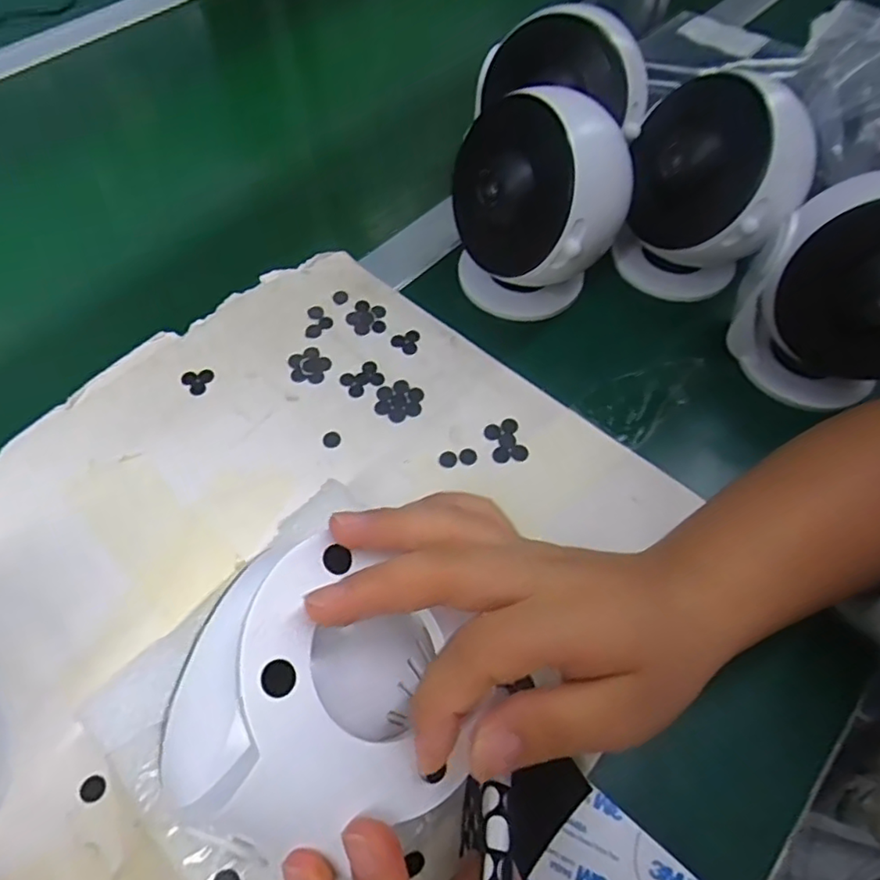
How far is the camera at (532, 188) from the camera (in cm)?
37.3
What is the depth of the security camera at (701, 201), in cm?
38.7
